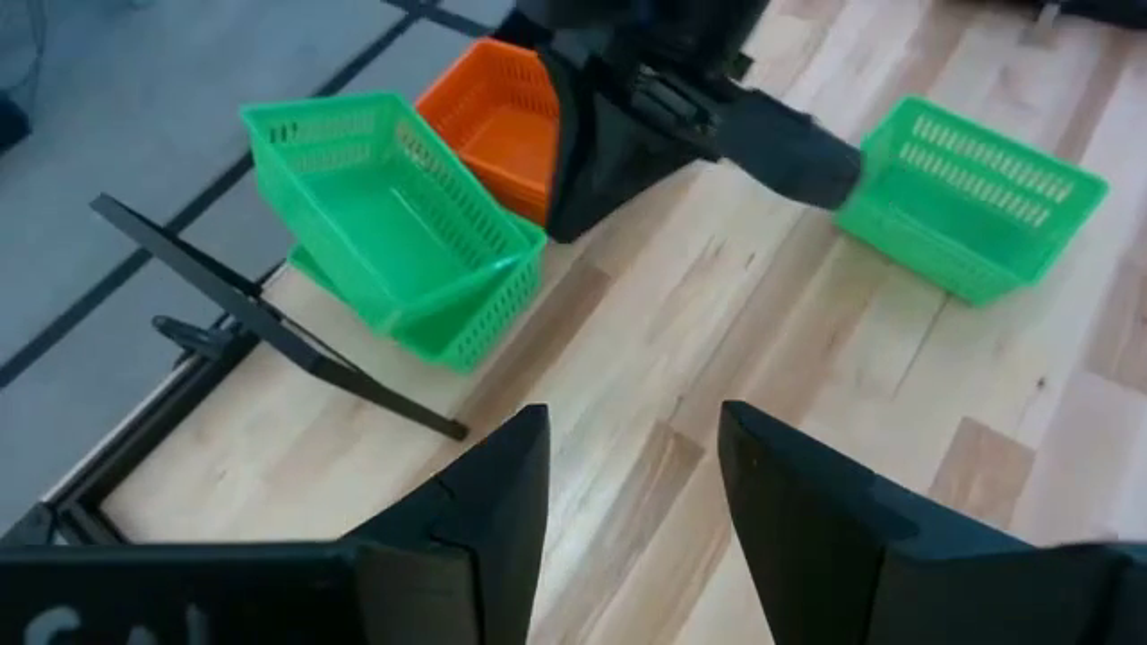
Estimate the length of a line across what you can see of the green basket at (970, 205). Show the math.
Real size ~ 12.0 cm
Opposite edges: (934, 281), (999, 135)
Apparent size = sqrt((999 - 934)**2 + (281 - 135)**2) = 160 px
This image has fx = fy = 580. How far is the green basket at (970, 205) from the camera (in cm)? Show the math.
Depth = focal length * real size / apparent size = 580 * 12.0 / 160 = 43.5 cm
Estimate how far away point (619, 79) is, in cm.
23.5
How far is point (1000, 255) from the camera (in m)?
0.443
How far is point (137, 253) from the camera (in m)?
1.827
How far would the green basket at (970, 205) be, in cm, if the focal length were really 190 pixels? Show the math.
Depth = focal length * real size / apparent size = 190 * 12.0 / 160 = 14.2 cm
